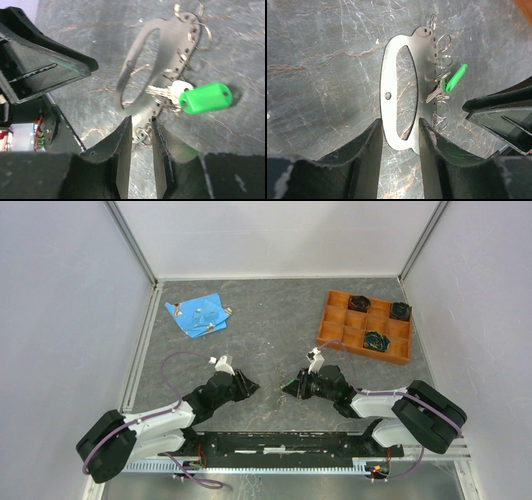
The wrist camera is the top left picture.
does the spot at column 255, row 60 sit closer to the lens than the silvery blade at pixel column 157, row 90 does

Yes

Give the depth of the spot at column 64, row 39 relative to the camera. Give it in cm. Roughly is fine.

I'd say 38 centimetres.

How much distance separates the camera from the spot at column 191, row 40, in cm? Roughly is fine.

I'd estimate 16 centimetres.

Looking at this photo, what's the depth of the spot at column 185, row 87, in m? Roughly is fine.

It's 0.16 metres away.

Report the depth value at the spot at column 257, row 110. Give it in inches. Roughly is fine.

The depth is 5 inches.

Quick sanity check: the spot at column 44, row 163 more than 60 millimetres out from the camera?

No

